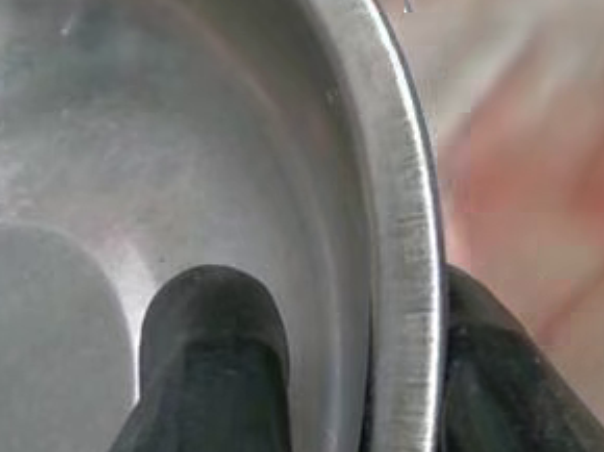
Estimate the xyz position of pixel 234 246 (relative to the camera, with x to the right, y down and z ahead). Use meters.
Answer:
(-0.010, 0.003, 0.124)

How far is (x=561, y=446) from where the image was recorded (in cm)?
6.4

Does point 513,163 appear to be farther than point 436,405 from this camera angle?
Yes

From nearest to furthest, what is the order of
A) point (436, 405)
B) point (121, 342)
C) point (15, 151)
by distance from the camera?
point (436, 405) < point (121, 342) < point (15, 151)

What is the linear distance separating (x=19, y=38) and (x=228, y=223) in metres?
0.07

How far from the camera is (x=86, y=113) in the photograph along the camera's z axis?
155 mm

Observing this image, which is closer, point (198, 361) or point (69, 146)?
point (198, 361)

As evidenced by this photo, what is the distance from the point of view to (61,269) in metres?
0.14

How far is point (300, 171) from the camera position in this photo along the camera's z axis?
0.376ft

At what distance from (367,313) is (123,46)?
0.298 ft

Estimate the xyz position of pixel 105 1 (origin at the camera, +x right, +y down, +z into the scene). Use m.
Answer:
(-0.035, -0.040, 0.150)

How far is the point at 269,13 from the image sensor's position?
11.4 cm

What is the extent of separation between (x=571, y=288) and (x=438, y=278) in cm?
10.3

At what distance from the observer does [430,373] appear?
6.7 cm

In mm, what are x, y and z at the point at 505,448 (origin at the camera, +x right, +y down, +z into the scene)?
(15, 17, 64)

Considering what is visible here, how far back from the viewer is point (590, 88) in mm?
206

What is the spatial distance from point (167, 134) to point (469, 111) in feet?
0.30

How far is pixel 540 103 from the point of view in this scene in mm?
206

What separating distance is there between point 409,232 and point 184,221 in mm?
63

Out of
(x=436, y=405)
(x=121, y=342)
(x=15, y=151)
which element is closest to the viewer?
(x=436, y=405)

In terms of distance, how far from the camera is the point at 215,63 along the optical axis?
13.4 centimetres
